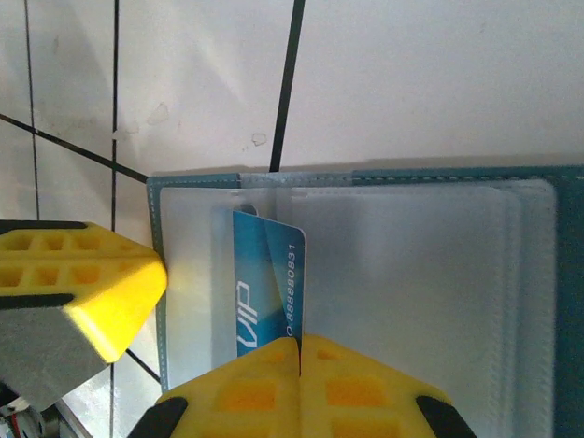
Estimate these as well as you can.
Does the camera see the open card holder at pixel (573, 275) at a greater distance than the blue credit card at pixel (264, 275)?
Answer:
No.
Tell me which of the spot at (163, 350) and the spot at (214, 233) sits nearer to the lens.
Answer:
spot at (214, 233)
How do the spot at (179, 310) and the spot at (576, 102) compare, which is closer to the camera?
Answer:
spot at (576, 102)
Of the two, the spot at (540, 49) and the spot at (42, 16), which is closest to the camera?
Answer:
spot at (540, 49)
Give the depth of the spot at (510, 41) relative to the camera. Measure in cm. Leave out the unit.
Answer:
7.6
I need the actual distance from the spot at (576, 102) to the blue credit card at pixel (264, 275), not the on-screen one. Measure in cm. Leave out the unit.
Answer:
8.1
